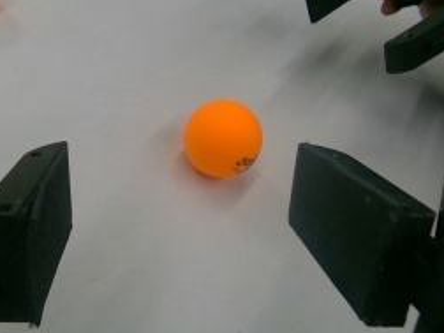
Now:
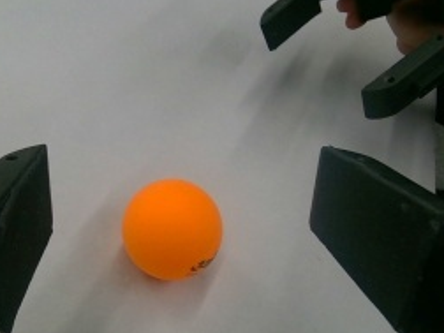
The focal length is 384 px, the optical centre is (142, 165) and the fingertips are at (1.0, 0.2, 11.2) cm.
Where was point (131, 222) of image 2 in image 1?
[192, 128]
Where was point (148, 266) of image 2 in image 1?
[201, 165]
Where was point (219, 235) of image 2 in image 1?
[260, 141]
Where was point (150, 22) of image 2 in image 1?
[209, 0]
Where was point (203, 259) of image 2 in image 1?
[246, 157]
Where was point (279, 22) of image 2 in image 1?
out of view
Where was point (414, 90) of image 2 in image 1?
[429, 47]
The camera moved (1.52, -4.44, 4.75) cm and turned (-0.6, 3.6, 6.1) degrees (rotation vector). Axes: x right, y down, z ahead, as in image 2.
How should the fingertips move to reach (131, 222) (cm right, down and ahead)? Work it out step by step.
Match in image 1: (192, 128)
Lens distortion: small
Corrected for the turn = (192, 128) rotated by (0.6, -3.6, -6.1) degrees = (163, 120)
Shift in y = 120 - 222 = -102 px
Pixels from centre = 120 - 165 = -45 px
Depth = (focal length × move down - pixels from centre × move ahead) / shift = (384 × (-4.44) - (-45) × 4.75) / (-102) = (-1704.96 - (-213.75)) / (-102) = -1491.21 / (-102) = 14.6 cm
Right of the camera = (x - centre x) × depth / focal length = (131 - 142) × 14.6 / 384 = -0.4 cm
Down from the camera = (y - centre y) × depth / focal length = (222 - 165) × 14.6 / 384 = 2.2 cm
From the fingertips = (right, down, depth) - fingertips = (-0.4, 2.2, 14.6) - (1.0, 0.2, 11.2) = (-1.4, 2.0, 3.4) cm
Is that point where the fingertips would close? no
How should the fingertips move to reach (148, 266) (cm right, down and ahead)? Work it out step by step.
Match in image 1: (201, 165)
Lens distortion: small
Corrected for the turn = (201, 165) rotated by (0.6, -3.6, -6.1) degrees = (176, 156)
Shift in y = 156 - 266 = -110 px
Pixels from centre = 156 - 165 = -9 px
Depth = (focal length × move down - pixels from centre × move ahead) / shift = (384 × (-4.44) - (-9) × 4.75) / (-110) = (-1704.96 - (-42.75)) / (-110) = -1662.21 / (-110) = 15.1 cm
Right of the camera = (x - centre x) × depth / focal length = (148 - 142) × 15.1 / 384 = 0.2 cm
Down from the camera = (y - centre y) × depth / focal length = (266 - 165) × 15.1 / 384 = 4.0 cm
From the fingertips = (right, down, depth) - fingertips = (0.2, 4.0, 15.1) - (1.0, 0.2, 11.2) = (-0.8, 3.8, 3.9) cm
Is that point where the fingertips would close? no
